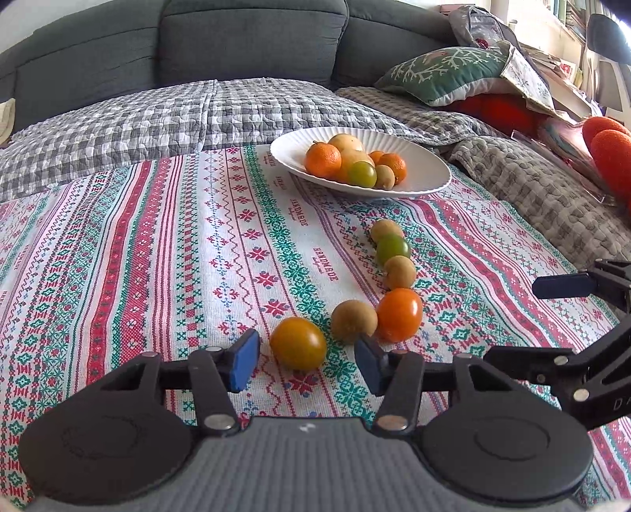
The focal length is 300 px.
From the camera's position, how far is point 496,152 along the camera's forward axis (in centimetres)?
38.1

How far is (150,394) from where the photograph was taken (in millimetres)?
67

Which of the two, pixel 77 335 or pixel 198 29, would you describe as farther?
pixel 198 29

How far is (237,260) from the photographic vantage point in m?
0.224

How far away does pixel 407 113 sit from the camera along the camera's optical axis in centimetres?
54.0

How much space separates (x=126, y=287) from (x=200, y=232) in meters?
0.079

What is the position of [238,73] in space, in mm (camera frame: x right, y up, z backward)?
(-201, 581, -714)

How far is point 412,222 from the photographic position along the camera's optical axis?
0.923 feet

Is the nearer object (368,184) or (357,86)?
(368,184)

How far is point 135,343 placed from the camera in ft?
0.515

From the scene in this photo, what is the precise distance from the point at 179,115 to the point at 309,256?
31.6cm

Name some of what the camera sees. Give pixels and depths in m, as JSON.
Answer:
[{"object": "green cushion", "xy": [442, 75], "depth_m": 0.483}, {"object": "brown longan", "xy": [354, 320], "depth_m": 0.165}, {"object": "white plate", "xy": [430, 173], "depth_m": 0.318}, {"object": "orange tomato", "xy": [399, 314], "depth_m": 0.168}, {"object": "amber tomato", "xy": [298, 343], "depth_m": 0.147}, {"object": "green tomato", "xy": [392, 249], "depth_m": 0.222}]

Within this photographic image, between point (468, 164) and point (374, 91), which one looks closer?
point (468, 164)

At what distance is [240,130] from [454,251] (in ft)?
1.087

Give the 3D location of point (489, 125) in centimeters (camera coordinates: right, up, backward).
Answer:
(43.6, 34.5, -53.8)

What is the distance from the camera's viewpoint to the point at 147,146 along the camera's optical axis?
1.137 ft

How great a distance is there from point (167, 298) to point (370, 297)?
0.468 feet

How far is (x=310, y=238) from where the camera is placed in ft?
0.839
